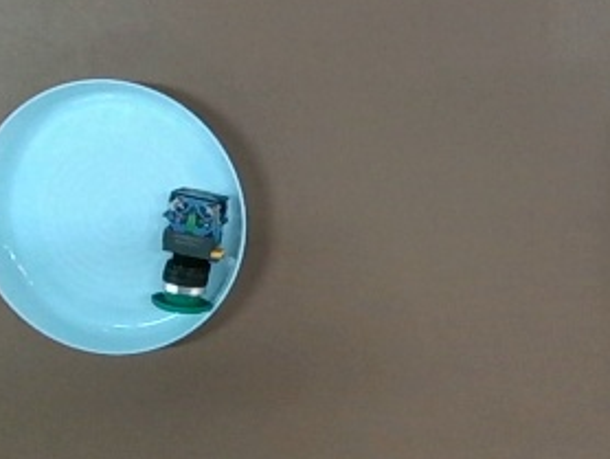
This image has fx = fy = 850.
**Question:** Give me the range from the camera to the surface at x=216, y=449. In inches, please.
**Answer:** 24.3 inches.

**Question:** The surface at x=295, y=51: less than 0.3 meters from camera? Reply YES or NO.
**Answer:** NO.

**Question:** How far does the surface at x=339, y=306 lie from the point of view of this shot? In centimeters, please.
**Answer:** 58.4 centimeters.

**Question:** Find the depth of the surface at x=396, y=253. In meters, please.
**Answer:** 0.571 meters.

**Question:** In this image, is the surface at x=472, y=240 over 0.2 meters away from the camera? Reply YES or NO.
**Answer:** YES.

